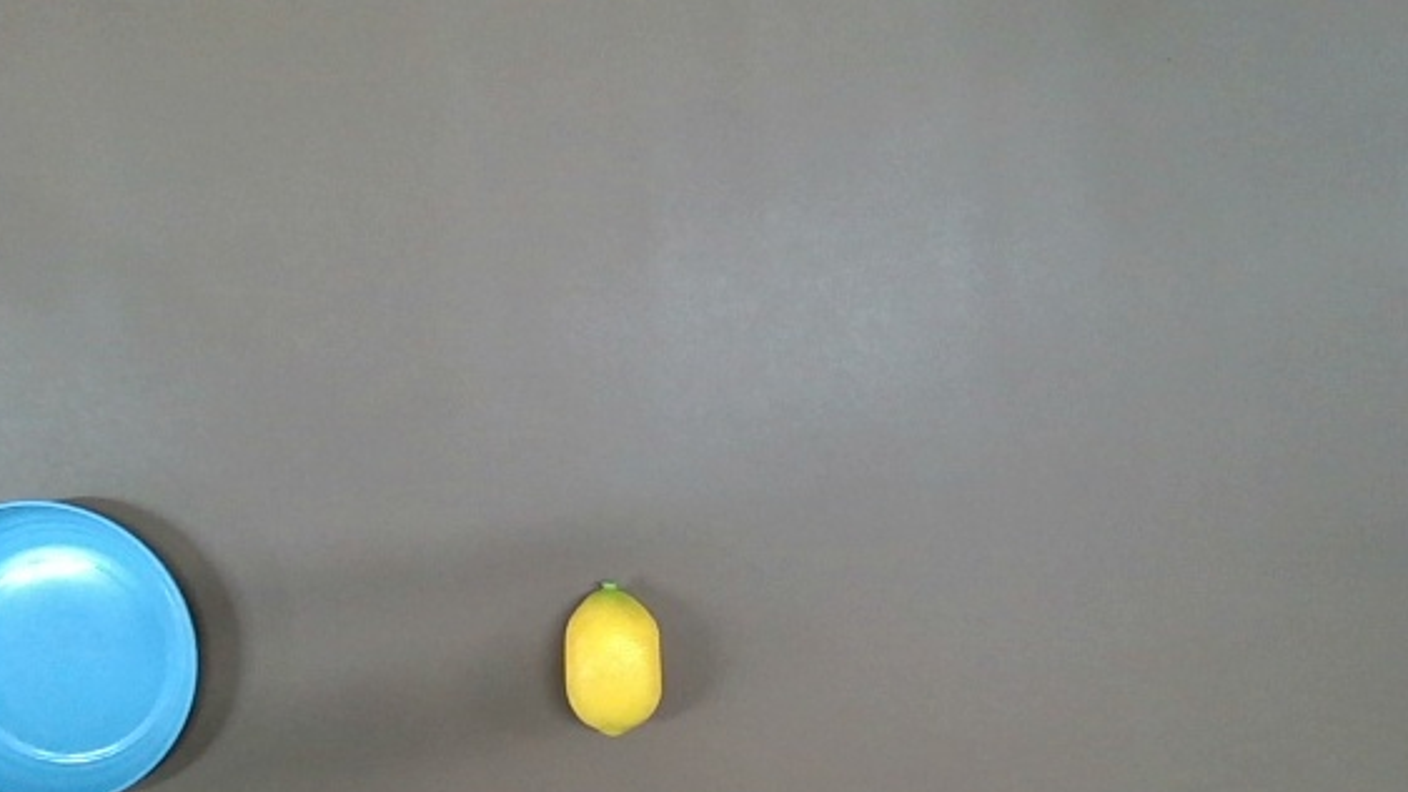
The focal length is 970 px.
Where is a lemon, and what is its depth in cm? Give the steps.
Location: (610, 647)
Opposite edges: (612, 582), (612, 735)
Size in the image = 735 − 582 = 153 px
Real size ≈ 9.3 cm
Depth = focal length × real size / size in the image = 970 × 9.3 / 153 = 59.0 cm
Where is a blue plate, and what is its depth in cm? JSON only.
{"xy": [41, 662], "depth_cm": 62.2}
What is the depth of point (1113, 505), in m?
0.618
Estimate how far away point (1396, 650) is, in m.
0.625
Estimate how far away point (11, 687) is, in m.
0.623
